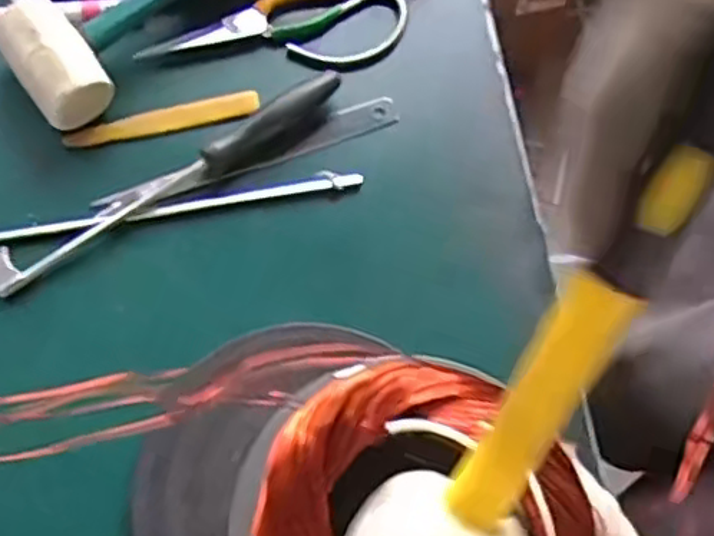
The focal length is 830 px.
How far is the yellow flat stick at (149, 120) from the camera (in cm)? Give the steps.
Edge pixels: (63, 143), (260, 101)
Actual size ~ 13.3 cm
Size in the image = sqrt((260 - 63)**2 + (143 - 101)**2) = 201 px
Depth = focal length * actual size / size in the image = 830 * 13.3 / 201 = 54.9 cm
